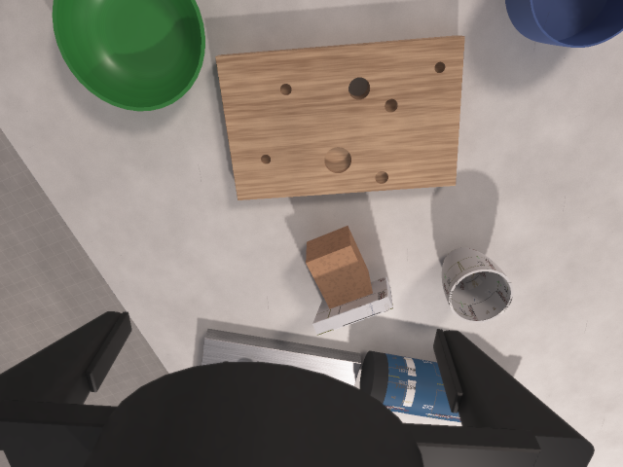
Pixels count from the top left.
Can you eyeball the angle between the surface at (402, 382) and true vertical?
46°
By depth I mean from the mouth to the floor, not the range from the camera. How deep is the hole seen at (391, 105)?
0.007 m
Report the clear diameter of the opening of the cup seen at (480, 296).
0.052 m
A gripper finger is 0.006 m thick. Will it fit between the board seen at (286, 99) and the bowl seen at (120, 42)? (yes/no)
Yes
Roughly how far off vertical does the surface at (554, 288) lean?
90°
